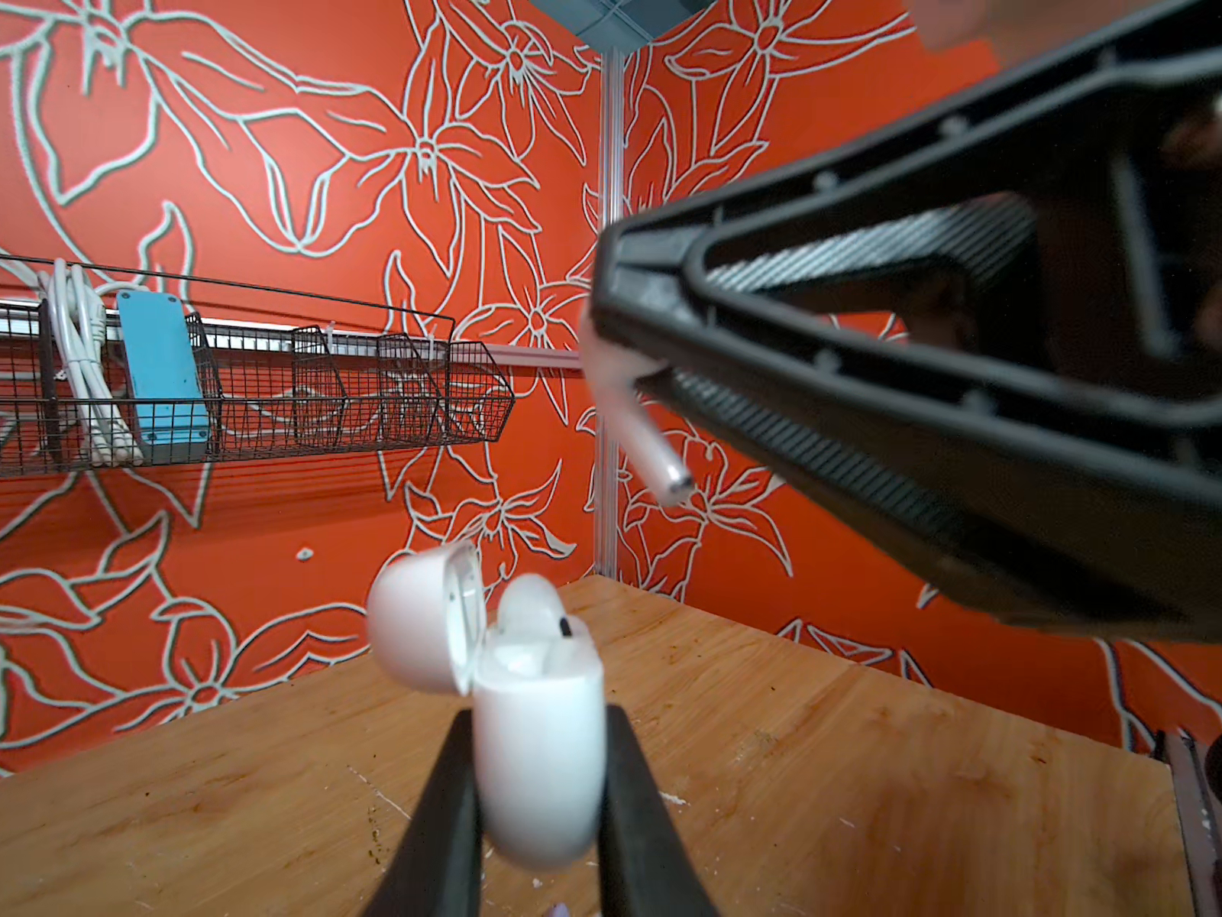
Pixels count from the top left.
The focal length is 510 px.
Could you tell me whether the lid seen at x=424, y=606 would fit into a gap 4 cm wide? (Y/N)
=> Y
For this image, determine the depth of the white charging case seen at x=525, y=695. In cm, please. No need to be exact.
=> 7 cm
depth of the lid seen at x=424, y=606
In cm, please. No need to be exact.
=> 8 cm
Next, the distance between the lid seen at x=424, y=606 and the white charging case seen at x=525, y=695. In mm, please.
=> 22 mm
